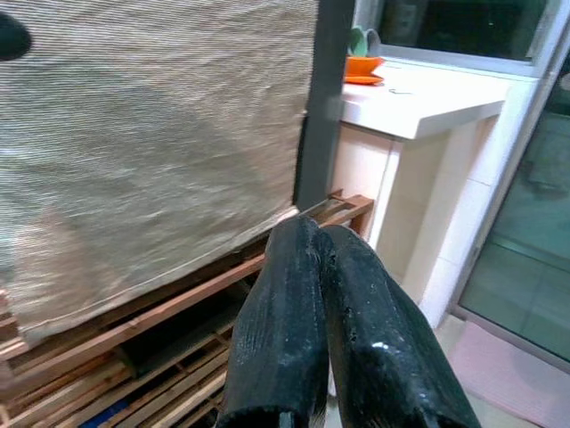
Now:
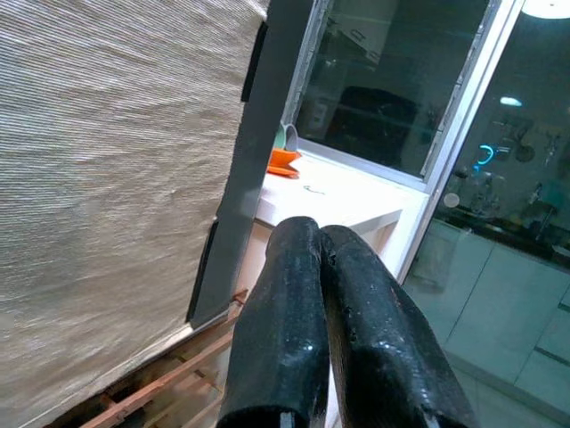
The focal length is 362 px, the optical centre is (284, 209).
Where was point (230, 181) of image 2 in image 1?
[313, 77]
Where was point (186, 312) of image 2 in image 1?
[292, 196]
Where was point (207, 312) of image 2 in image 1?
[309, 199]
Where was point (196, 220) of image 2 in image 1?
[289, 113]
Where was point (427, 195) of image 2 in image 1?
[535, 80]
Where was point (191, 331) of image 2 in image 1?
[297, 213]
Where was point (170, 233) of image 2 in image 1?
[271, 123]
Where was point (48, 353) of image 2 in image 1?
[202, 210]
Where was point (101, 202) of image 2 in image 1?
[220, 96]
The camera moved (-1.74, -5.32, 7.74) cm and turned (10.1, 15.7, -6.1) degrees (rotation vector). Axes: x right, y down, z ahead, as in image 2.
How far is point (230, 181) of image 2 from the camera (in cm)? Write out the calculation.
Same point in image 1: (313, 77)
Lens distortion: small
With the camera's turn undone = (313, 77) rotated by (-10.1, -15.7, 6.1) degrees = (224, 143)
Shift in y = 143 - 181 = -38 px
Pixels from centre = 143 - 209 = -66 px
Depth = (focal length · move down - pixels from centre · move ahead) / shift = (362 · (-5.32) - (-66) · 7.74) / (-38) = (-1925.84 - (-510.84)) / (-38) = -1415 / (-38) = 37.2 cm
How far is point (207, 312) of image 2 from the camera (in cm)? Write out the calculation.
Same point in image 1: (309, 199)
Lens distortion: small
With the camera's turn undone = (309, 199) rotated by (-10.1, -15.7, 6.1) degrees = (206, 261)
Shift in y = 261 - 312 = -51 px
Pixels from centre = 261 - 209 = 52 px
Depth = (focal length · move down - pixels from centre · move ahead) / shift = (362 · (-5.32) - 52 · 7.74) / (-51) = (-1925.84 - 402.48) / (-51) = -2328.32 / (-51) = 45.7 cm
